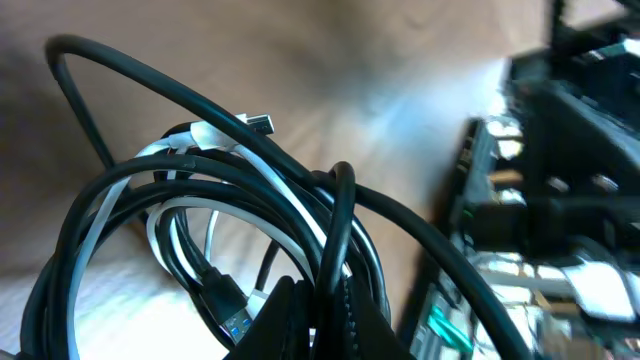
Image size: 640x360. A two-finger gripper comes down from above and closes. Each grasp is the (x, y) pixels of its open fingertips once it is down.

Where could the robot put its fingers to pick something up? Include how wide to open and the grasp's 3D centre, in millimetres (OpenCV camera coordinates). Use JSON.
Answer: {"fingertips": [[32, 96], [98, 73]], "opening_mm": 30, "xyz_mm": [-122, -46, 154]}

